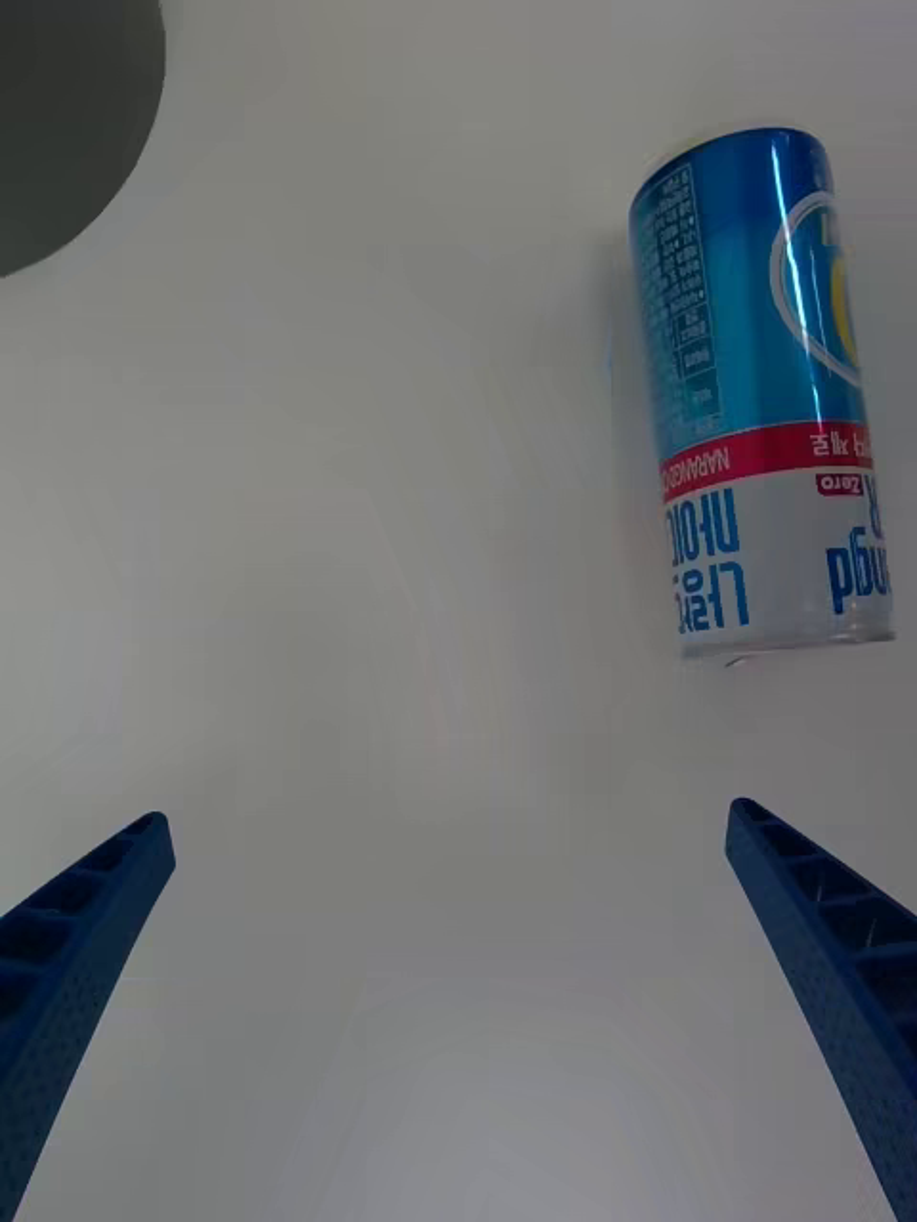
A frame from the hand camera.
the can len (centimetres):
13
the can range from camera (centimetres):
18
